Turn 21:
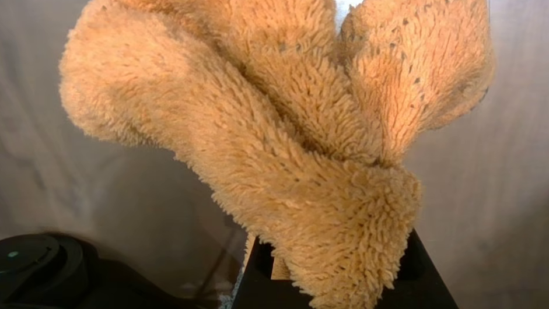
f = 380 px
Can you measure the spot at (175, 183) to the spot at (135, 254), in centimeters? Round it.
approximately 13cm
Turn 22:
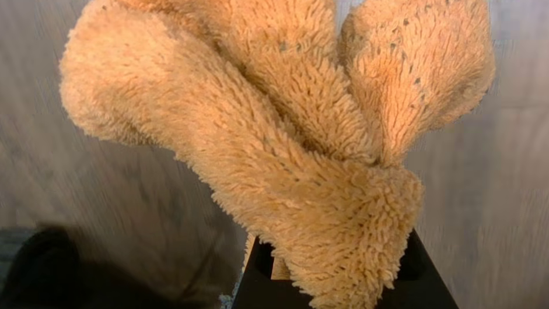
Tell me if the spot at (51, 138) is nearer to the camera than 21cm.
no
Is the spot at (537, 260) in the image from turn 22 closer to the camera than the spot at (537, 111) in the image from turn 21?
no
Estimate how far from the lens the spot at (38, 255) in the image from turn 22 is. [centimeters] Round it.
approximately 46cm
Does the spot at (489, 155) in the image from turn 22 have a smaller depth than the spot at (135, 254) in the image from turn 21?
yes
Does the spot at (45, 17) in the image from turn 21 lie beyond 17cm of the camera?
yes
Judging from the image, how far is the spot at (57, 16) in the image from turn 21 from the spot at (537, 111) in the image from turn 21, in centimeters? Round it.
approximately 53cm
